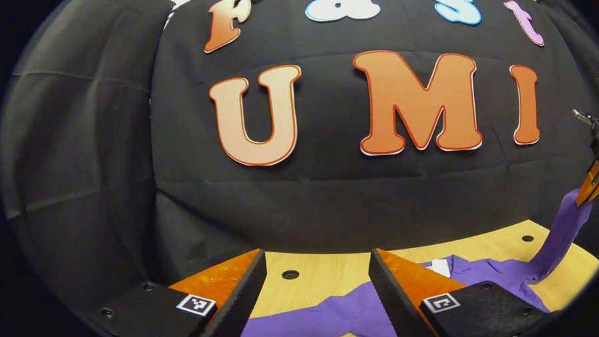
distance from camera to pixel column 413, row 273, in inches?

4.1 inches.

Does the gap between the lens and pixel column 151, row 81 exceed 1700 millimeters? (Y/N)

N.

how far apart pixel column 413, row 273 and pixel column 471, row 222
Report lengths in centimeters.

71.0 centimeters.

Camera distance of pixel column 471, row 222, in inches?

21.7 inches.

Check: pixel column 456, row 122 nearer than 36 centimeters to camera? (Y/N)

N.

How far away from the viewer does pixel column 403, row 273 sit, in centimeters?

10.5 centimeters.

